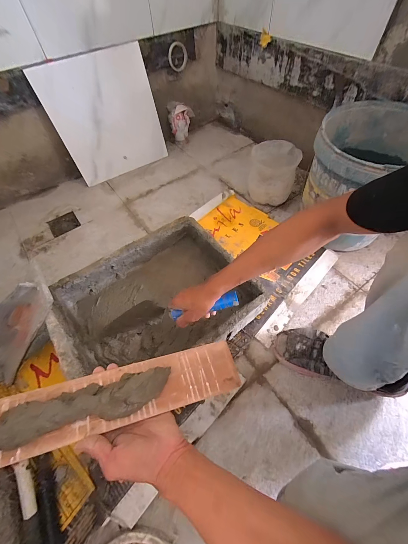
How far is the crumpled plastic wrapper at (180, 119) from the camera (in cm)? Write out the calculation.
Edge pixels: (177, 101), (181, 142)
Real size ≈ 20.4 cm
Size in the image = √((181 − 177)² + (142 − 101)²) = 41 px
Focal length ≈ 230 px
Depth = focal length × real size / size in the image = 230 × 20.4 / 41 = 114.4 cm
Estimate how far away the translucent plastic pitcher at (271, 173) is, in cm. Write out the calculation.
Edge pixels: (274, 139), (274, 206)
Real size ≈ 25.0 cm
Size in the image = 206 − 139 = 67 px
Depth = focal length × real size / size in the image = 230 × 25.0 / 67 = 85.8 cm
